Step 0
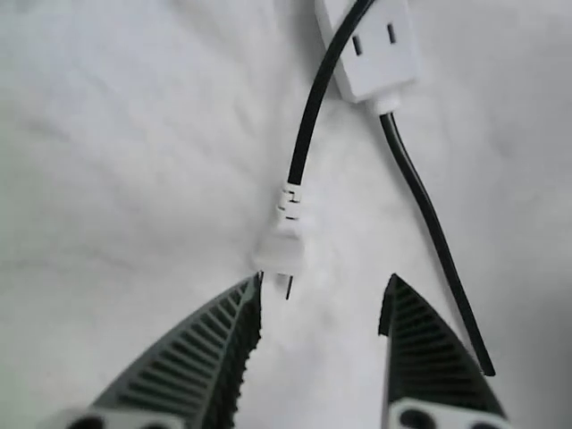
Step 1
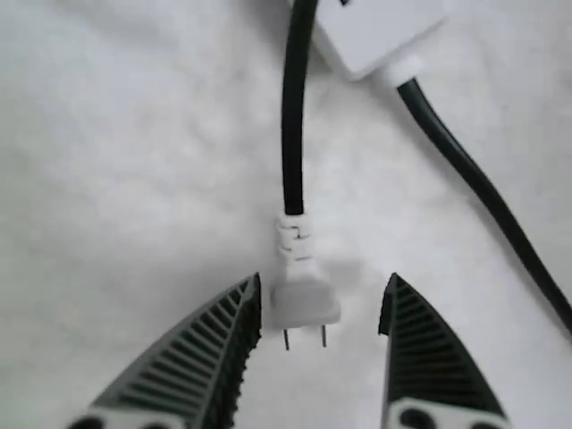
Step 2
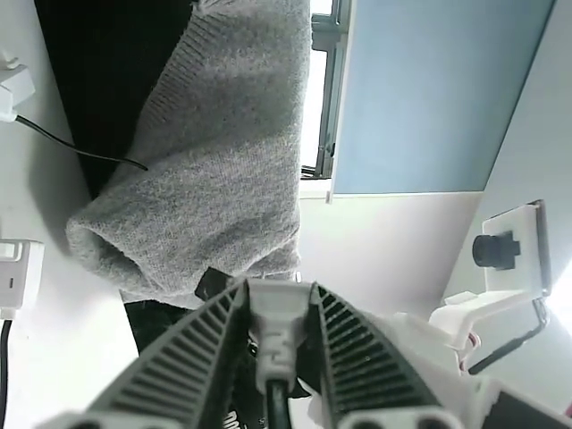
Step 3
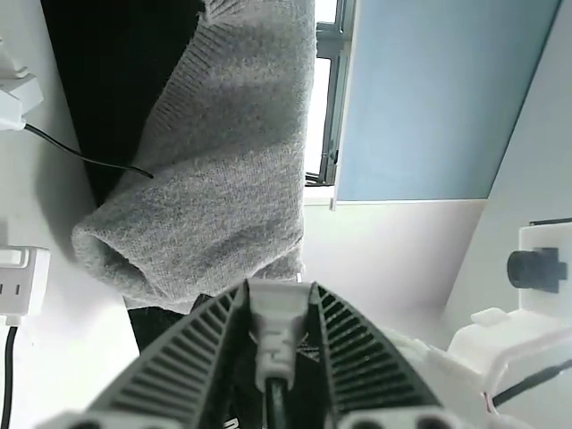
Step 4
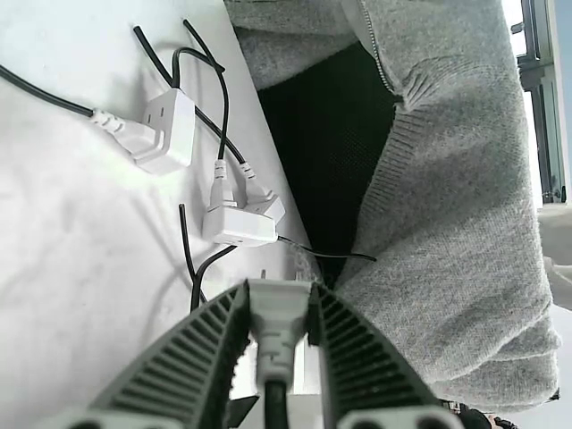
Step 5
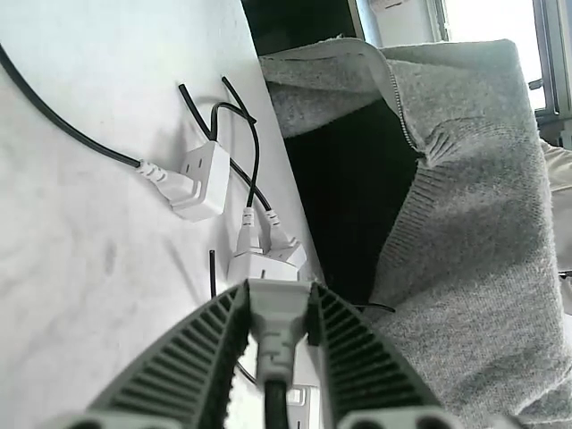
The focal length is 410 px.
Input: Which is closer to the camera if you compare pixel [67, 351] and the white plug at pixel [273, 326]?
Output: The white plug at pixel [273, 326].
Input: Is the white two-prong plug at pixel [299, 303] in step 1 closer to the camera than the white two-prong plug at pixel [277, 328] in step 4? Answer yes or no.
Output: No.
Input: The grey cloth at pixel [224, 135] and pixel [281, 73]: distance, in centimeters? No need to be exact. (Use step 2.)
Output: 7 cm.
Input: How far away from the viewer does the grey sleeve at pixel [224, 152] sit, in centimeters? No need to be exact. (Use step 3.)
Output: 36 cm.
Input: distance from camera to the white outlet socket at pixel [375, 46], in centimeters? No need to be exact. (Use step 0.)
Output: 14 cm.
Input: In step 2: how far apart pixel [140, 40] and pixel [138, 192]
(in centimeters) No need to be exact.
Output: 13 cm.
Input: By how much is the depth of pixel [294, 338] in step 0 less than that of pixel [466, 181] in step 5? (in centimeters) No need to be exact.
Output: 16 cm.
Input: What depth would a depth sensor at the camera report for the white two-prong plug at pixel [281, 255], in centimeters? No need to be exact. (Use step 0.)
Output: 17 cm.
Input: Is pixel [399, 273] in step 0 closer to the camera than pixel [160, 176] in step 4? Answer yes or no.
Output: Yes.
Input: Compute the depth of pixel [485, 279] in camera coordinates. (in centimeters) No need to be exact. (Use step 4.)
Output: 36 cm.
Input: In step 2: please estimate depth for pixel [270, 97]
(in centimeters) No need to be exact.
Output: 35 cm.
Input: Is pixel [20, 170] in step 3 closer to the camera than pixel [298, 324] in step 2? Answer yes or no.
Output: No.
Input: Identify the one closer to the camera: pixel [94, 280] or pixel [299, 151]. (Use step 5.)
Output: Pixel [94, 280].
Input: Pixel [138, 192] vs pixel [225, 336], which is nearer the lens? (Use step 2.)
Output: Pixel [225, 336].
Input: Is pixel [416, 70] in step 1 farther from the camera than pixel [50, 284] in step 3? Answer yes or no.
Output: No.
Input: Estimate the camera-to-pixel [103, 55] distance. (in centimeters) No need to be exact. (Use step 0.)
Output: 14 cm.
